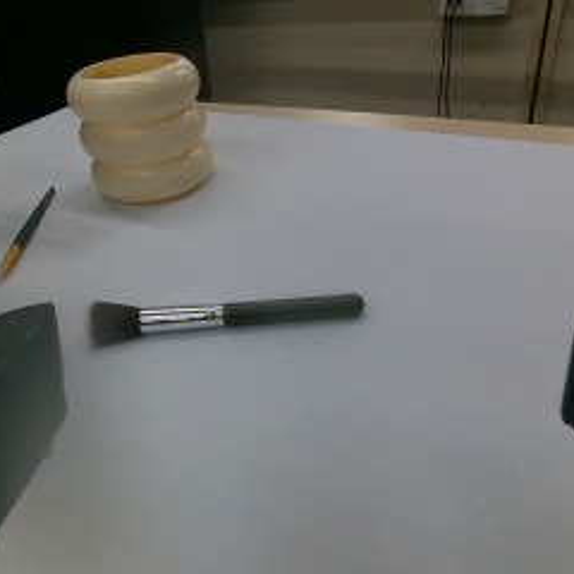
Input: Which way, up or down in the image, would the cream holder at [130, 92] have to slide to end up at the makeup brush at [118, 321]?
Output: down
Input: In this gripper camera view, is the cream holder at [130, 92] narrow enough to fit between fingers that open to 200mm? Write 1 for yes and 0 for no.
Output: 1
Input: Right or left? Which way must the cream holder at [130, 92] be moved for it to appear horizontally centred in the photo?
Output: right
